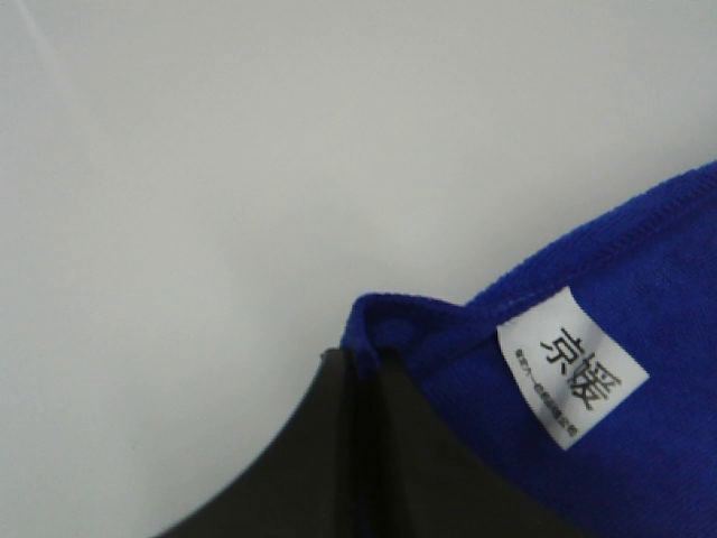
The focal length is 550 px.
**Question:** Tell me how far into the scene pixel column 169, row 337 sits, measured from the camera. I need it in mm. Format: JSON
**Answer:** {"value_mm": 246}

**Question:** Tell me how far into the scene pixel column 227, row 289 sits, measured from the camera. I need it in mm. Format: JSON
**Answer:** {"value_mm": 257}

**Question:** Tell me how far into the scene pixel column 379, row 121 sits, measured from the camera. I need it in mm. Format: JSON
**Answer:** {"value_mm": 309}

**Question:** Tell me how far into the scene pixel column 538, row 140 sits, measured from the camera. I need it in mm. Format: JSON
**Answer:** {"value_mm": 281}

